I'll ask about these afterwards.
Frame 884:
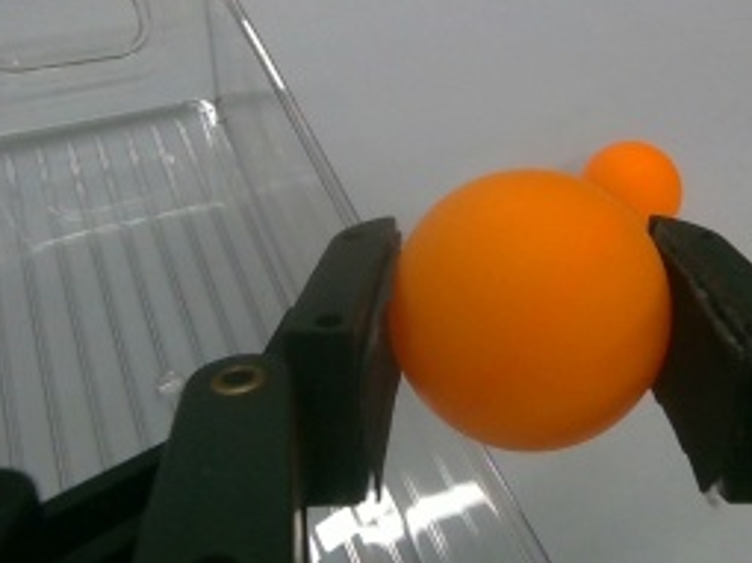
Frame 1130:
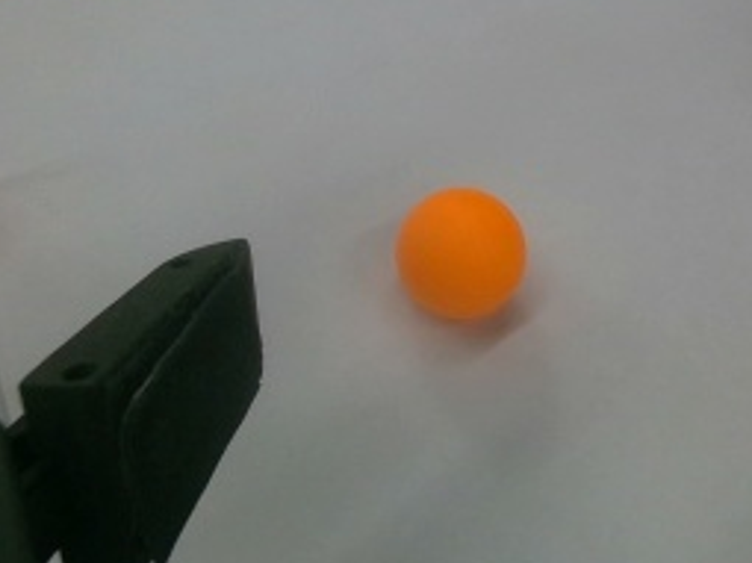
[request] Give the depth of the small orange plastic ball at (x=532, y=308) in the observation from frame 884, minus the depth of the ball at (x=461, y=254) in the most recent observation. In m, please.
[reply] -0.111 m
